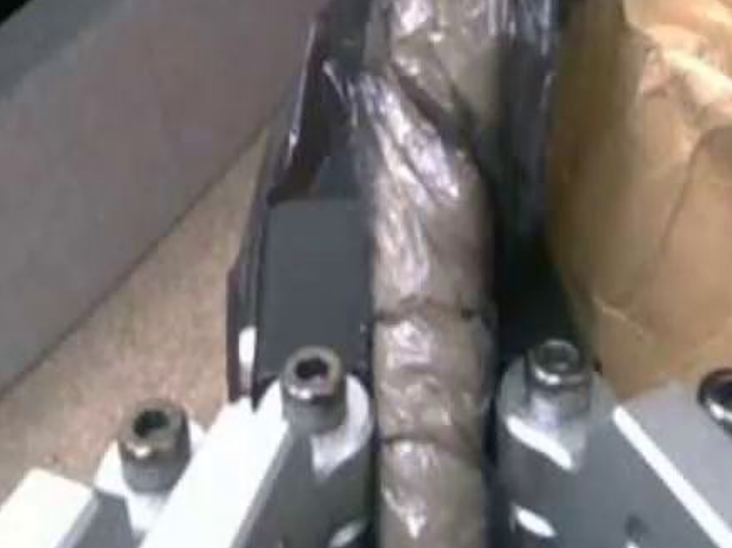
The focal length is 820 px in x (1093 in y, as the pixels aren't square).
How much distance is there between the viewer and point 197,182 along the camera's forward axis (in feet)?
2.144

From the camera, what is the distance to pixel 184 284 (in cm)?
65.1

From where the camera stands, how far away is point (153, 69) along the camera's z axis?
566mm

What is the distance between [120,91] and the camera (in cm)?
55.0

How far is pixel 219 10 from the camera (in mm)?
599

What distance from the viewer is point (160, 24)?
55.5cm

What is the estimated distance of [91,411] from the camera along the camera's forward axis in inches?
24.29

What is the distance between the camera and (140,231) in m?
0.640

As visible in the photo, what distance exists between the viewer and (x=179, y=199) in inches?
25.62

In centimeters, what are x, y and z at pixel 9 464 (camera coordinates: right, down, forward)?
(-26.2, 10.4, 60.7)
